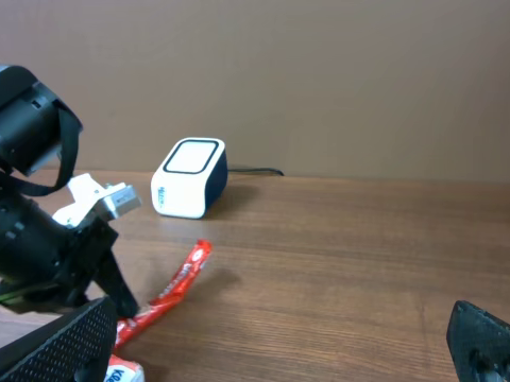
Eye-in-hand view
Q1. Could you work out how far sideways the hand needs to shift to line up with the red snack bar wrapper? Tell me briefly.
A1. 14.2 cm to the left, roughly.

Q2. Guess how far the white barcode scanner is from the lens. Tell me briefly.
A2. Looks like 50.0 cm.

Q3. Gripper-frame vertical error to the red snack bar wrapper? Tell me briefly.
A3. 17.7 cm down.

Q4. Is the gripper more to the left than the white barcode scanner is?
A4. no

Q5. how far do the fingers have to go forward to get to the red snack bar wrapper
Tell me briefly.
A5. 16.5 cm from the fingertips.

